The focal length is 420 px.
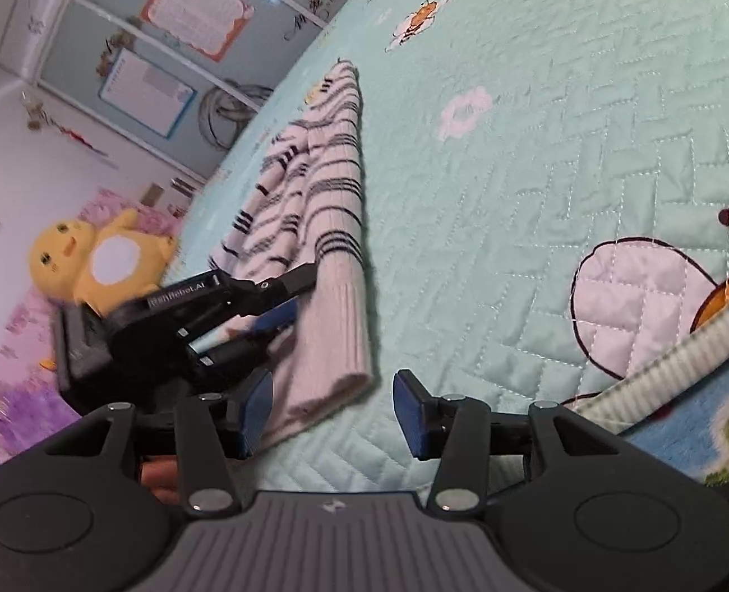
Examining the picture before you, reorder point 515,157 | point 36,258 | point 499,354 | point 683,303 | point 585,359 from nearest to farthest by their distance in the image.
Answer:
point 683,303 < point 585,359 < point 499,354 < point 515,157 < point 36,258

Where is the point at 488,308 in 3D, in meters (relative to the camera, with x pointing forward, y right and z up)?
(0.175, 0.053, -0.005)

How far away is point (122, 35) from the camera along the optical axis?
189.5 centimetres

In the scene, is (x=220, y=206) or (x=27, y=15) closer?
(x=220, y=206)

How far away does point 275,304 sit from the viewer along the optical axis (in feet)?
0.863

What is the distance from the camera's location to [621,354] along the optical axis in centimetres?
11.6

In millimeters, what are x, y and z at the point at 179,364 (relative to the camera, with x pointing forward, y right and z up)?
(249, -118, -45)

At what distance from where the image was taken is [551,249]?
0.160m

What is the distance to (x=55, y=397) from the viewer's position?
1095 millimetres

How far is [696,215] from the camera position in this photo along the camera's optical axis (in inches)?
4.25

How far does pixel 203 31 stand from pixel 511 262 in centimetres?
258.8

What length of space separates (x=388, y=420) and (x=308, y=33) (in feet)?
8.125

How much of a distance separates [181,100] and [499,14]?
2574mm

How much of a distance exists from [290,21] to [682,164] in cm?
249.3

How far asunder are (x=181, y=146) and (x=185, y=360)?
273.2 cm

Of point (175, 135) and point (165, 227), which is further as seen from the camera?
point (175, 135)

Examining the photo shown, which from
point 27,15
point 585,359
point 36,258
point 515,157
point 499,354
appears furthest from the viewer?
point 27,15

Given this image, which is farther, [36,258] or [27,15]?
[27,15]

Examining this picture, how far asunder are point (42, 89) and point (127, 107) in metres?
0.729

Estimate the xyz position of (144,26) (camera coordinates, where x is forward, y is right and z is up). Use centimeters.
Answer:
(189.4, -131.5, 163.5)

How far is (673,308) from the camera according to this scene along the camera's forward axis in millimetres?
106

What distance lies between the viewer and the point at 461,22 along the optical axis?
34.5cm

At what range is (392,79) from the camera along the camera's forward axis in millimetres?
424
